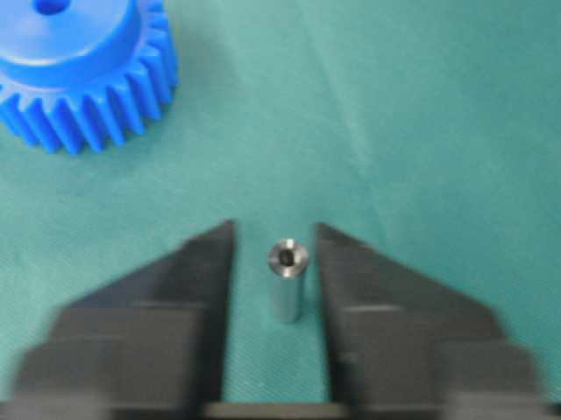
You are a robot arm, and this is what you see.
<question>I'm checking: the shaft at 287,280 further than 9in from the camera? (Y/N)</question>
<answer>N</answer>
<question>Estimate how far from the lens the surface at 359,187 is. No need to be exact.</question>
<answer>about 22cm</answer>
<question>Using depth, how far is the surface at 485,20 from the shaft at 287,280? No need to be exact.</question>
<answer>about 18cm</answer>
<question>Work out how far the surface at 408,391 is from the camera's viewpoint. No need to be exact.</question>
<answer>about 8cm</answer>
